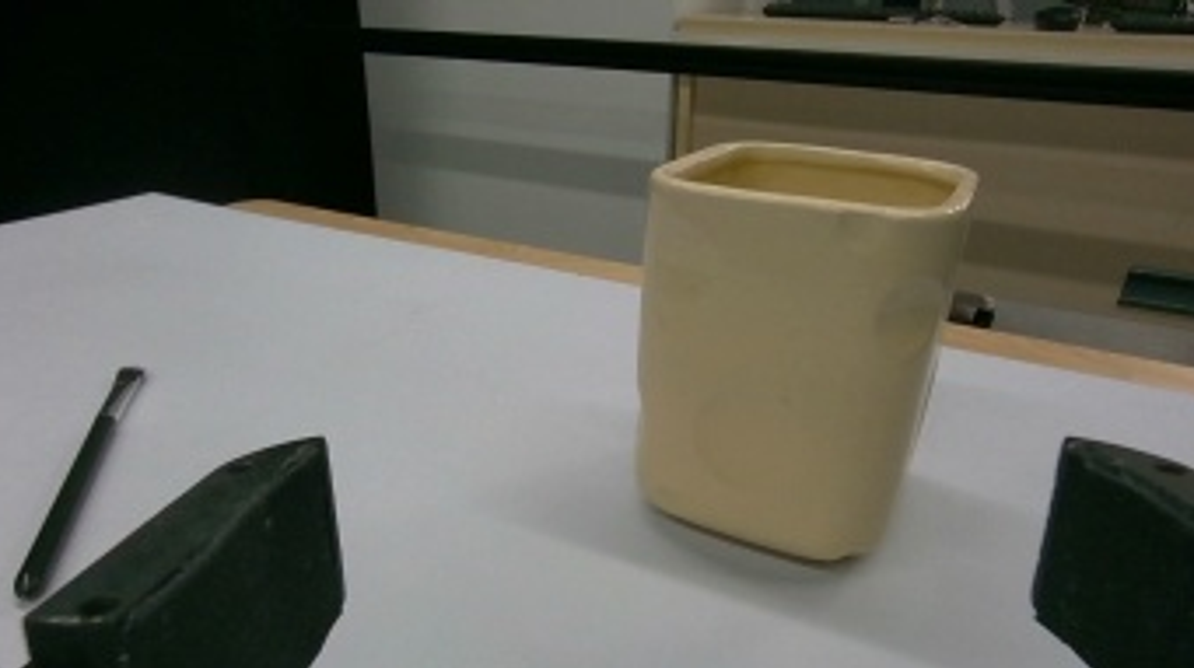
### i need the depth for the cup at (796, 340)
Roughly 19.5cm.

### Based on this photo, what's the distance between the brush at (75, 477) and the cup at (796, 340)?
Around 24.0cm, point to point.

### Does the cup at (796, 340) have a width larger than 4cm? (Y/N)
Y

